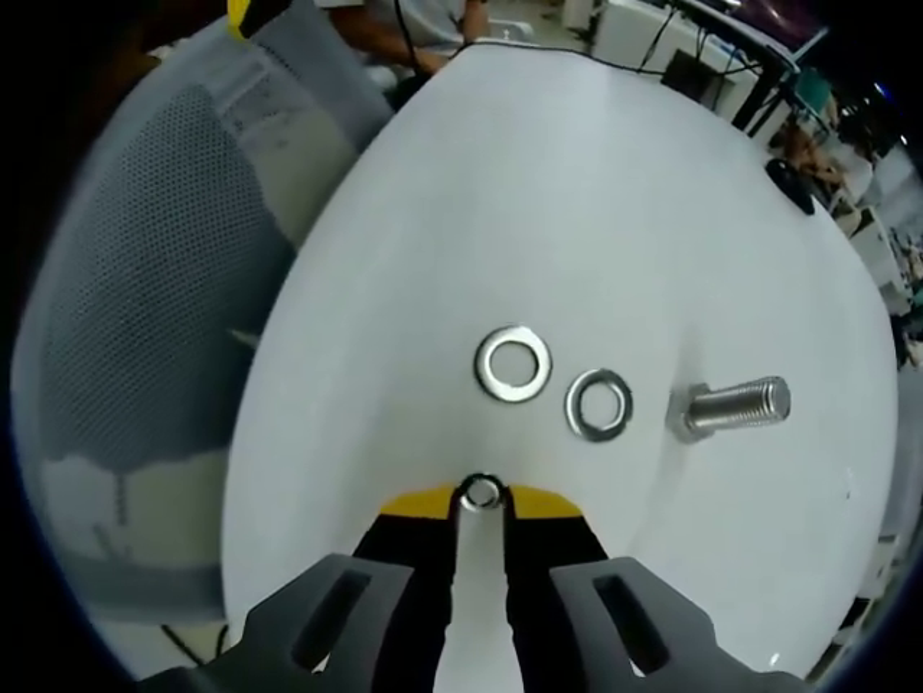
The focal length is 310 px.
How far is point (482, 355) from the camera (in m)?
0.140
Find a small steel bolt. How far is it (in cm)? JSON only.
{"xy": [718, 415], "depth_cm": 10.0}
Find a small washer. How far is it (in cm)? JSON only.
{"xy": [521, 335], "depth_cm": 14.2}
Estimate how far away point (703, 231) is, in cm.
16.1
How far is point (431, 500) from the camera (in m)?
0.091
